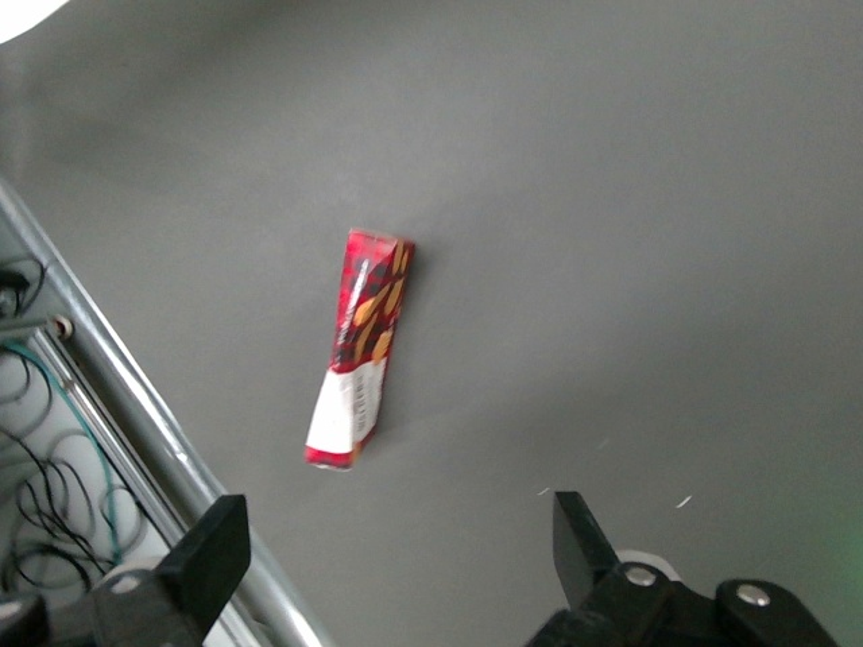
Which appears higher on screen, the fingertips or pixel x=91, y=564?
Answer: The fingertips.
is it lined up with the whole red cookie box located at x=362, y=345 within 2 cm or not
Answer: No.
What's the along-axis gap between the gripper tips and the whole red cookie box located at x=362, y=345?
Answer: 32.7 cm.
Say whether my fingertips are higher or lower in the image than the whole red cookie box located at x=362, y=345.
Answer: Lower.
